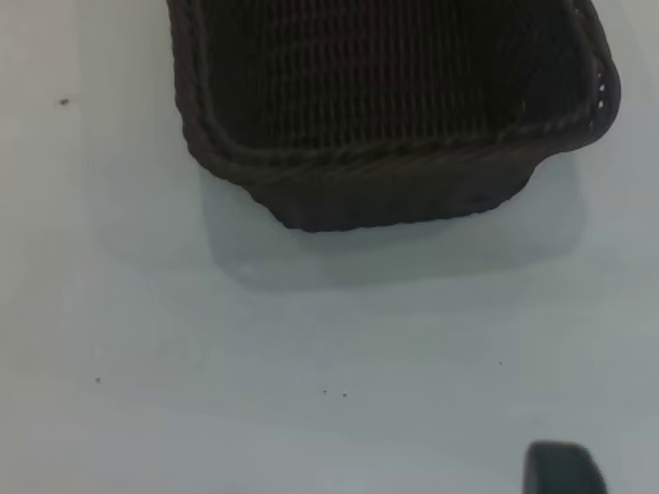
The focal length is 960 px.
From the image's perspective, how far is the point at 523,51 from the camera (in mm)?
493

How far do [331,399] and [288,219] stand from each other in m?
0.094

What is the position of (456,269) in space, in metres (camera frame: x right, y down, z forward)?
(0.065, 0.011, 0.494)

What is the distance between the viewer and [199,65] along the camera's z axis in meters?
0.424

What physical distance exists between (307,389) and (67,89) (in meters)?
0.225

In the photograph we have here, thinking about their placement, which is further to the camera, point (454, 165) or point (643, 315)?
point (643, 315)

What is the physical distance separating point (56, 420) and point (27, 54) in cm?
22.6

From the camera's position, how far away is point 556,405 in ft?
1.492

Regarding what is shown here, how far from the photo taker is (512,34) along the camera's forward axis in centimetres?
50.7

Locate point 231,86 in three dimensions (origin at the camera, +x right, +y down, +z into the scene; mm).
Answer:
(-48, -78, 473)

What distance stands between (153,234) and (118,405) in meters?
0.095

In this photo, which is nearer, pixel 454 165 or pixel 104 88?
pixel 454 165

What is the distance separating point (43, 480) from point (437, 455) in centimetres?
17.6

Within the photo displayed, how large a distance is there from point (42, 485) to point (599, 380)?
26.2 cm

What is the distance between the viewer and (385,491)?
16.98 inches

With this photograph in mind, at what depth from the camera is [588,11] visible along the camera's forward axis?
0.443 meters

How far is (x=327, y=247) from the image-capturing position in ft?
1.637

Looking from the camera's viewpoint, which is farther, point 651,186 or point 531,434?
point 651,186

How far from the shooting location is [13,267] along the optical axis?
488mm

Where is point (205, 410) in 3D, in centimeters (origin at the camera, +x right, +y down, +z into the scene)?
(-5.8, 7.6, 45.0)

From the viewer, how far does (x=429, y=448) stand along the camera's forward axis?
1.451 ft
